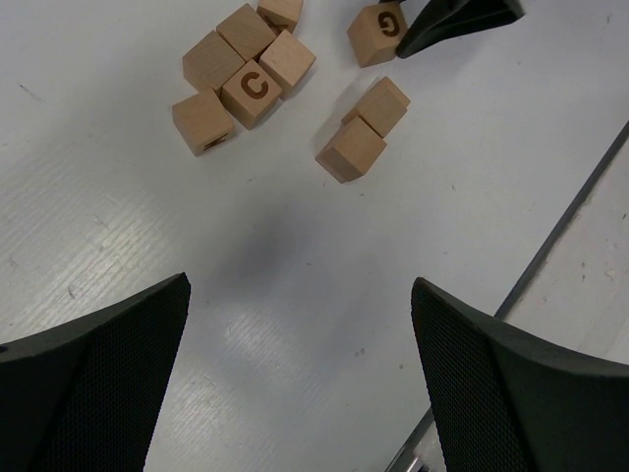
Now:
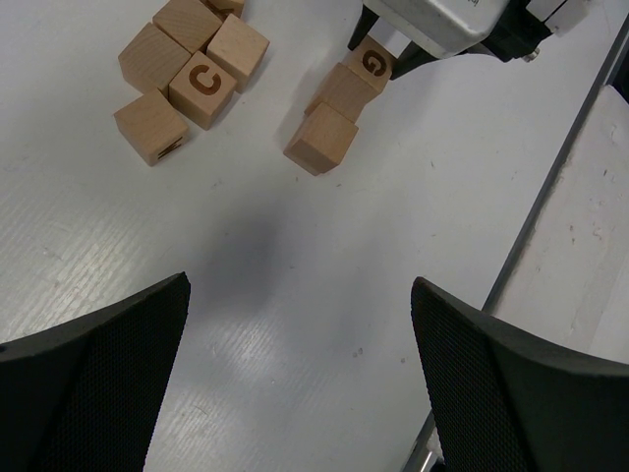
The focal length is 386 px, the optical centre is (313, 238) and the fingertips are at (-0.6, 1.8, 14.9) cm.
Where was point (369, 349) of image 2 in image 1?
[370, 350]
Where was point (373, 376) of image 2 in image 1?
[372, 376]
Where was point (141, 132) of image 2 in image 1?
[192, 125]
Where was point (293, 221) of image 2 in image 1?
[315, 222]
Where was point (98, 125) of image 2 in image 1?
[156, 115]
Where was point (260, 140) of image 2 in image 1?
[296, 144]
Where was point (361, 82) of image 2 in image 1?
[396, 101]
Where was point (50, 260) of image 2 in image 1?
[99, 227]
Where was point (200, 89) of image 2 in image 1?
[249, 93]
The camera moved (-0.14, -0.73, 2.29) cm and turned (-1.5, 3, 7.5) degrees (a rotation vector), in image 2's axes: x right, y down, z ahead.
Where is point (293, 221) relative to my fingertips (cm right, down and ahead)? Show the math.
In image 1: (315, 222)
Lens distortion: small
Corrected for the turn = (315, 222) rotated by (1.5, -3, -7.5) degrees = (292, 213)
Parallax in y = 213 - 221 = -8 px, too small to triangulate
Estimated depth ≈ 27.8 cm
Right of the camera = (x - centre x) * depth / focal length = (293 - 313) * 27.8 / 386 = -1.4 cm
Down from the camera = (y - centre y) * depth / focal length = (221 - 238) * 27.8 / 386 = -1.2 cm
Offset = (right, down, depth) - fingertips = (-1.4, -1.2, 27.8) - (-0.6, 1.8, 14.9) = (-0.8, -3.0, 12.9) cm
Between the fingers? no
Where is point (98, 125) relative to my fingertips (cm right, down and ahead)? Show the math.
In image 1: (156, 115)
Lens distortion: small
Corrected for the turn = (156, 115) rotated by (1.5, -3, -7.5) degrees = (115, 124)
Parallax in x = 115 - 98 = 17 px
Pixels from centre = 115 - 313 = -198 px
Depth = (focal length * move right - pixels from centre * move ahead) / parallax = (386 * (-0.14) - (-198) * 2.29) / 17 = (-54.04 - (-453.42)) / 17 = 399.38 / 17 = 23.5 cm
Right of the camera ≈ -13.2 cm
Down from the camera ≈ -7.0 cm
Offset = (right, down, depth) - fingertips = (-13.2, -7.0, 23.5) - (-0.6, 1.8, 14.9) = (-12.6, -8.8, 8.6) cm
Between the fingers? no
